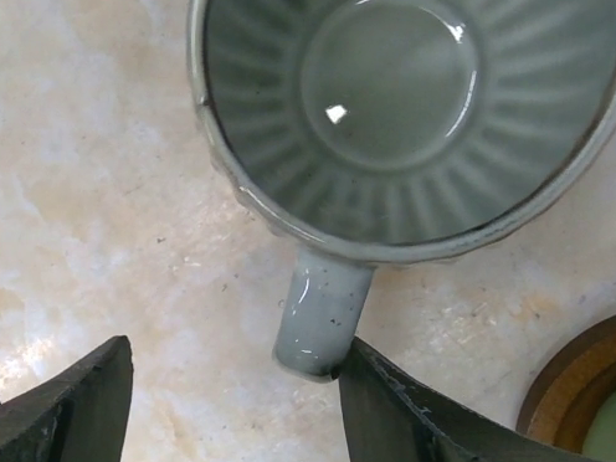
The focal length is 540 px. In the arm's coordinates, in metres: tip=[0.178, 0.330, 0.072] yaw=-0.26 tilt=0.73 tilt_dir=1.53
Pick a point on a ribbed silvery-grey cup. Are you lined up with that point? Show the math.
Ribbed silvery-grey cup: pixel (412, 95)
Going straight down, the gripper lands at: (267, 302)
Error right in the picture ≈ 0.048 m
Error up in the picture ≈ 0.073 m
Picture right, in the arm's axes = (cos(yaw), sin(yaw)) = (cos(-0.26), sin(-0.26)) = (0.966, -0.257)
Picture up, in the arm's axes = (-sin(yaw), cos(yaw)) = (0.257, 0.966)
Move = error right × picture right + error up × picture up = 0.048 × (0.966, -0.257) + 0.073 × (0.257, 0.966) = (0.065, 0.058) m
Target = tip + move = (0.178, 0.330) + (0.065, 0.058) = (0.243, 0.388) m
Distance to move = √(0.065² + 0.058²) = 0.087 m
Lined up (within 0.02 m)? 0.087 ≥ 0.02, so no
